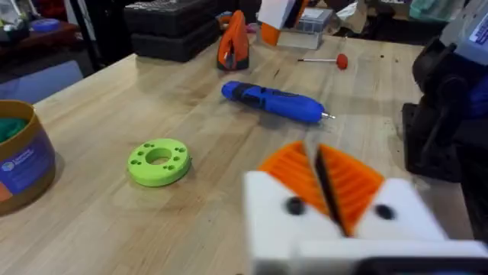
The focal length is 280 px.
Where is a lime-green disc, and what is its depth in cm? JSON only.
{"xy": [158, 161], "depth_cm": 42.2}
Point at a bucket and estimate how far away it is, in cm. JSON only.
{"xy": [19, 163], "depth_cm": 32.9}
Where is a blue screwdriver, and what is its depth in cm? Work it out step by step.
Pixel: (274, 101)
Opposite edges: (271, 113), (278, 89)
Apparent size = √((278 − 271)² + (113 − 89)²) = 25 px
Actual size ≈ 4.5 cm
Distance from the camera = focal length × actual size / apparent size = 280 × 4.5 / 25 = 50.4 cm
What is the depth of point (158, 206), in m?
0.358
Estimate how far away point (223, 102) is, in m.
0.565
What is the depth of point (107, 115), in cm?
53.0
